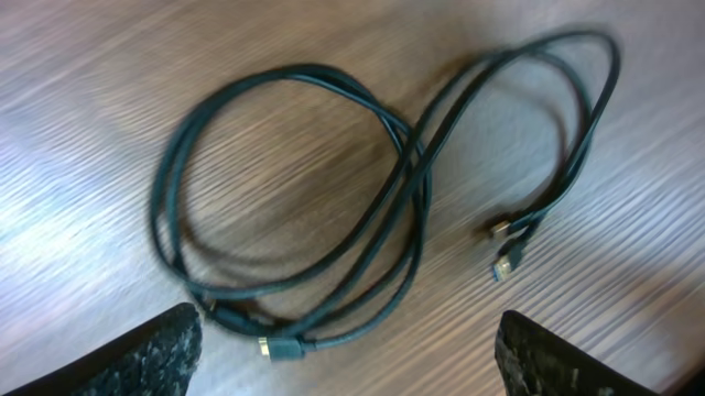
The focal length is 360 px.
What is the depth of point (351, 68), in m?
0.206
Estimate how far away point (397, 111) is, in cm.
21.7
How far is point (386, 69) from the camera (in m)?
0.212
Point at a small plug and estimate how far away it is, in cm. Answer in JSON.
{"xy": [510, 254], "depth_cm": 22.1}
